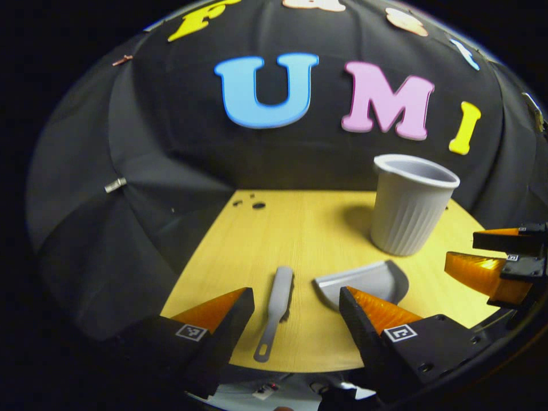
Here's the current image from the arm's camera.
The spot at (x=274, y=190) or the desktop at (x=303, y=229), which one's closer?
Answer: The desktop at (x=303, y=229)
How far is the desktop at (x=303, y=229) from the spot at (x=274, y=190)?
Answer: About 24.2 centimeters
How do the spot at (x=343, y=147) and the spot at (x=307, y=252) compare, which is closer to the camera?
Answer: The spot at (x=307, y=252)
Please identify which of the spot at (x=237, y=173) and the spot at (x=349, y=238) is nearest the camera.
Answer: The spot at (x=349, y=238)
From the camera's point of view, is the spot at (x=282, y=229) more than 88 centimeters away? (yes/no)
Answer: No
What's the camera's distance to the spot at (x=318, y=137)?
Answer: About 45.3 centimeters
Measure the straight-line distance from the spot at (x=307, y=252) to the spot at (x=237, y=173).
Answer: About 35.8 centimeters
